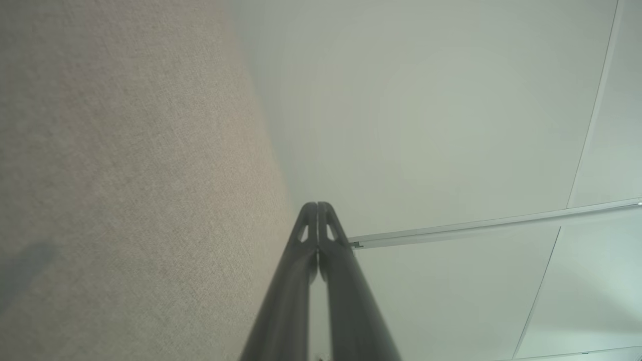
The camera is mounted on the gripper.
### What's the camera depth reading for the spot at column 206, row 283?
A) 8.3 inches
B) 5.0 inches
A

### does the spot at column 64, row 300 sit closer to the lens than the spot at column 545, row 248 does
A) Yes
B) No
A

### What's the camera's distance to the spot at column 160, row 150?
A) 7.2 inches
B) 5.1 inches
A

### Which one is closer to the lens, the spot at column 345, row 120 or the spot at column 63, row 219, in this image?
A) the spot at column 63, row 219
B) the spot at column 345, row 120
A

